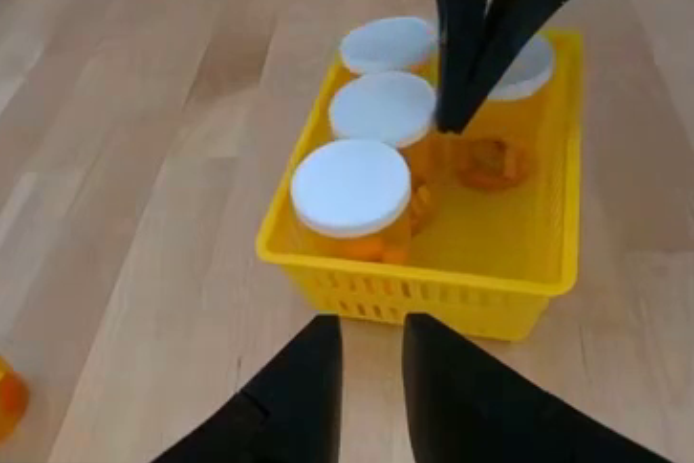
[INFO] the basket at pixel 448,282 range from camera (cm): 21
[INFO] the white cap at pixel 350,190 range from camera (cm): 23
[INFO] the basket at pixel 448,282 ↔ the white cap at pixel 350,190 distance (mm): 49
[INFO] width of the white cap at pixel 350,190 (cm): 4
